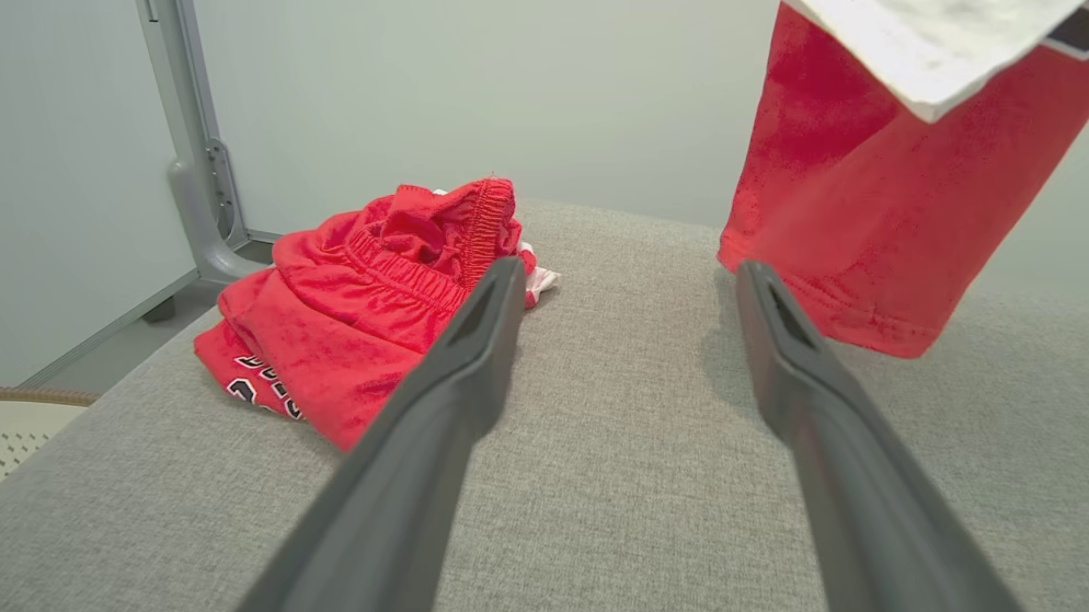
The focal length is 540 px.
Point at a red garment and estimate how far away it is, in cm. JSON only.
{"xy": [337, 316], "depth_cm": 25.4}
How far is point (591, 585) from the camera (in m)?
0.197
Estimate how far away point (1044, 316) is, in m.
0.399
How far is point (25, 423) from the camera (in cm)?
48.9
